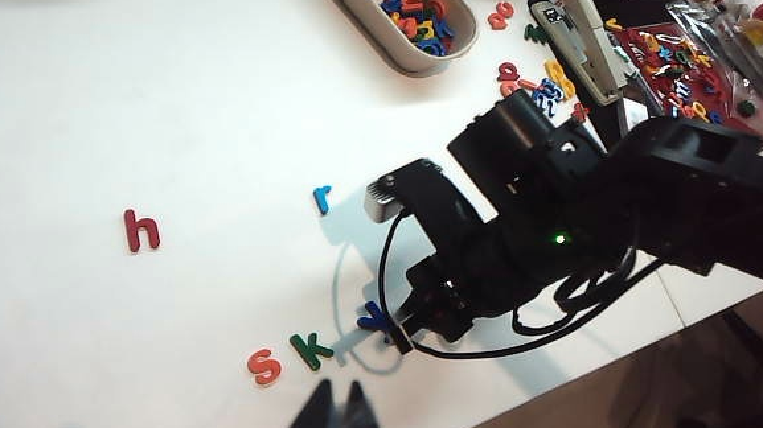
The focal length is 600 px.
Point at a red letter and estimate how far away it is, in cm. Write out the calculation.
Position in the image: (267, 369)
Edge pixels: (255, 352), (273, 381)
Span in the image = √((273 − 255)² + (381 − 352)²) = 34 px
True span ≈ 2.5 cm
Depth = focal length × true span / span in the image = 600 × 2.5 / 34 = 44.1 cm
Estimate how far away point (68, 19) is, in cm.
49.7
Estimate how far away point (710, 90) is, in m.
0.873
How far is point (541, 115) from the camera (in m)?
0.349
